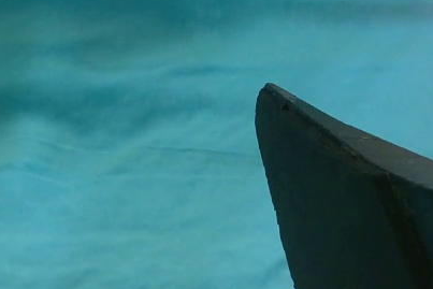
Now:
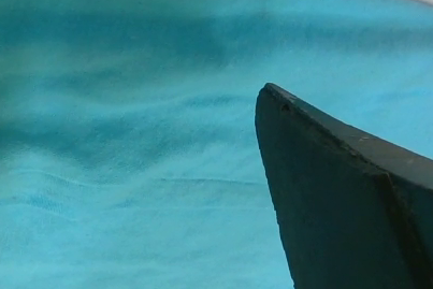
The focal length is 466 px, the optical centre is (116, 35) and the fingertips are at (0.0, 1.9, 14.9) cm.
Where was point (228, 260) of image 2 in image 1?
[215, 230]
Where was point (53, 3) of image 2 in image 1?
out of view
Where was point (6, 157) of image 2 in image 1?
[3, 123]
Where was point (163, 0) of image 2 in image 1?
out of view
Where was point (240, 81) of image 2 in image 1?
[224, 50]
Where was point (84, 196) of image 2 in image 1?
[77, 162]
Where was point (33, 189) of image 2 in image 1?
[28, 156]
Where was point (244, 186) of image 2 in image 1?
[229, 156]
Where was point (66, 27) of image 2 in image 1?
out of view
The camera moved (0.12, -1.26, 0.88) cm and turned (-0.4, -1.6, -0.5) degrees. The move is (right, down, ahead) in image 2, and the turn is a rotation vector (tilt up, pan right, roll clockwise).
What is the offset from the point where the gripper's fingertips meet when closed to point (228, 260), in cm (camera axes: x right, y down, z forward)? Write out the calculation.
Same point in image 1: (215, 230)
Lens distortion: small
Corrected for the turn = (215, 230) rotated by (0.4, 1.6, 0.5) degrees = (227, 228)
Shift in y = 228 − 260 = -32 px
Pixels from centre = 228 − 35 = 193 px
Depth = (focal length × move down − pixels from centre × move ahead) / shift = (466 × (-1.26) − 193 × 0.88) / (-32) = (-587.16 − 169.84) / (-32) = -757 / (-32) = 23.7 cm
Right of the camera ≈ 5.8 cm
Down from the camera ≈ 11.6 cm
From the fingertips = (right, down, depth) − fingertips = (5.8, 11.6, 23.7) − (0.0, 1.9, 14.9) = (5.8, 9.7, 8.8) cm
If I closed now, would that point be between the fingertips? no
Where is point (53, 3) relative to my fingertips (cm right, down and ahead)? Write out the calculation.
Same point in image 1: out of view, so can't triangulate
Estimated depth ≈ 14.6 cm
Right of the camera = (x − centre x) × depth / focal length = (53 − 116) × 14.6 / 466 = -2.0 cm
Down from the camera = (y − centre y) × depth / focal length = (3 − 35) × 14.6 / 466 = -1.0 cm
From the fingertips = (right, down, depth) − fingertips = (-2.0, -1.0, 14.6) − (0.0, 1.9, 14.9) = (-2.0, -2.9, -0.3) cm
If I closed now, would that point be between the fingertips? no
